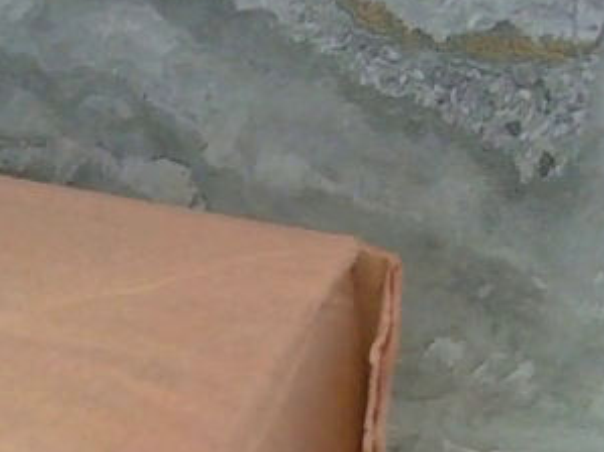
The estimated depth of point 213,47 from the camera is 5 in.
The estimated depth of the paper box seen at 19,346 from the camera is 3 in.
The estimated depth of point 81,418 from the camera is 3 in.
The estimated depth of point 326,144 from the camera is 5 in.
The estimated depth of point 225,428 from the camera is 3 in.
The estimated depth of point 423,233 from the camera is 5 in.
